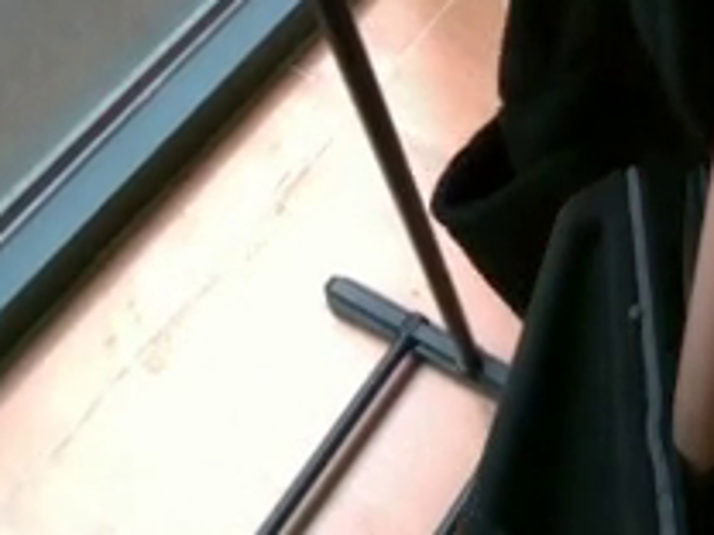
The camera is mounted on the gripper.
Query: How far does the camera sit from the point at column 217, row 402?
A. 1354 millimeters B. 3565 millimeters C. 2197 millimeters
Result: A.
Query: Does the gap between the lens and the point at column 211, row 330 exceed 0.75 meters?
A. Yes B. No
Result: A.
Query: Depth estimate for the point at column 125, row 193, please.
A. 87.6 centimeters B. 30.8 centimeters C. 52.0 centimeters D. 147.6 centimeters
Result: D.
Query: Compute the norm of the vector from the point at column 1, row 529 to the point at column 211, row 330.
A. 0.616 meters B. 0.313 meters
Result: B.
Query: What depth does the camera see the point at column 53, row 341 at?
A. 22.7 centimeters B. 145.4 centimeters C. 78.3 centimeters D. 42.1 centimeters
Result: B.
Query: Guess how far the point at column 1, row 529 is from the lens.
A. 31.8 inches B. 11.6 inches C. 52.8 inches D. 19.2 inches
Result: C.
